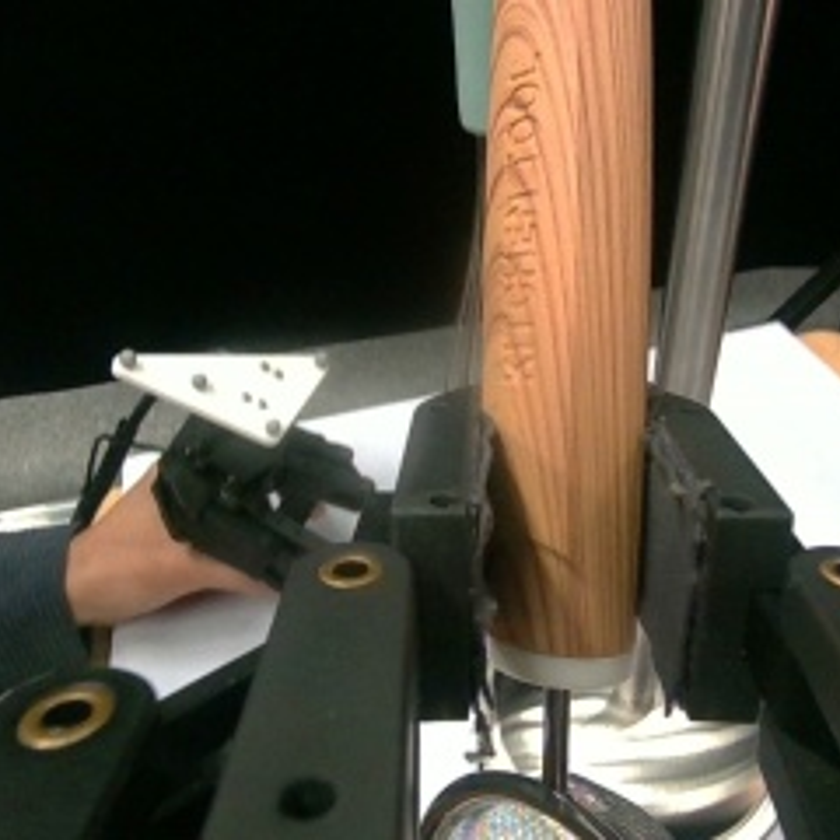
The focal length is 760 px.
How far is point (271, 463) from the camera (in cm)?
35.9
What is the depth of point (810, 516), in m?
0.448
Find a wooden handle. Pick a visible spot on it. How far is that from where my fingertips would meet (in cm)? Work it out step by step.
Where the fingertips would meet: at (541, 463), depth ≈ 11.2 cm
Wooden handle: at (565, 330), depth ≈ 9.3 cm
Forward = object depth - fingertip depth = 9.3 - 11.2 = -1.9 cm
Right of the fingertips ≈ 0.1 cm
Down from the fingertips ≈ -1.7 cm
Total distance = sqrt(forward^2 + right^2 + down^2) = sqrt((-1.9)^2 + 0.1^2 + (-1.7)^2) = 2.6 cm
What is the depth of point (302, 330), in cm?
138.0
